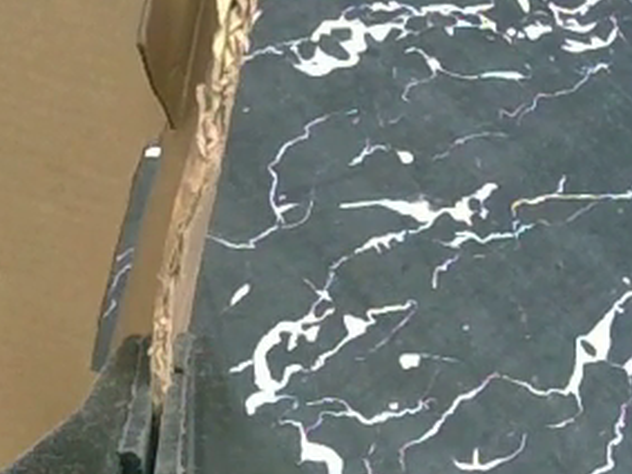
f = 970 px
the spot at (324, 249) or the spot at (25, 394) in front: The spot at (25, 394)
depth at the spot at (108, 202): 20.6 cm
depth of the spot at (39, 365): 19.9 cm
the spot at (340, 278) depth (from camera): 33.7 cm
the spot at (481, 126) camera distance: 40.0 cm
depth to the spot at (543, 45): 44.1 cm
